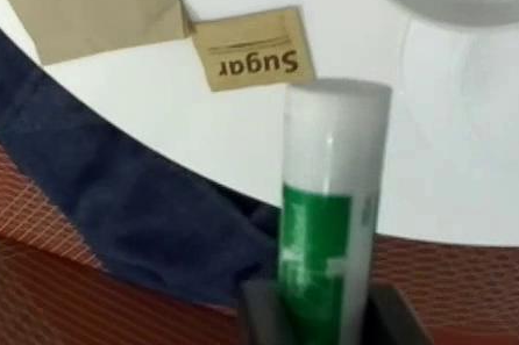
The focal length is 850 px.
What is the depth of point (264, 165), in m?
0.534
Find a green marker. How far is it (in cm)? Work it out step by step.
Position in the image: (324, 259)
Edges: (277, 255), (370, 265)
Span in the image = √((370 - 277)² + (265 - 255)²) = 94 px
Real span ≈ 1.6 cm
Distance = focal length × real span / span in the image = 850 × 1.6 / 94 = 14.5 cm
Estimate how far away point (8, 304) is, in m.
1.100
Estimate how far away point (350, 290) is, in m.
0.152
